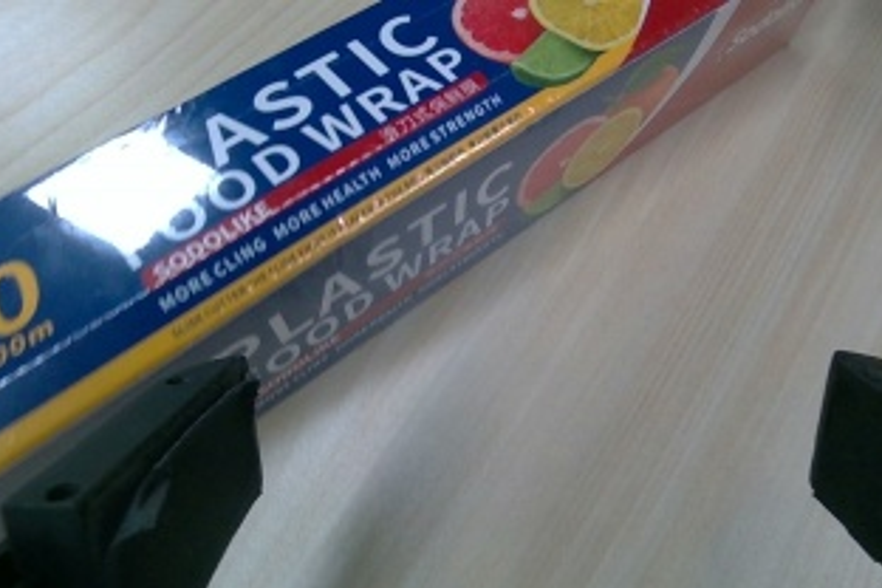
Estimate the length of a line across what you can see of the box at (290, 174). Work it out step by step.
True size ≈ 6.7 cm
Endpoints: (239, 74), (370, 331)
Size in the image = √((370 - 239)² + (331 - 74)²) = 288 px
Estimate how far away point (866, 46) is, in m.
0.224
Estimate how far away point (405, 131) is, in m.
0.129
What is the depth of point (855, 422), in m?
0.085
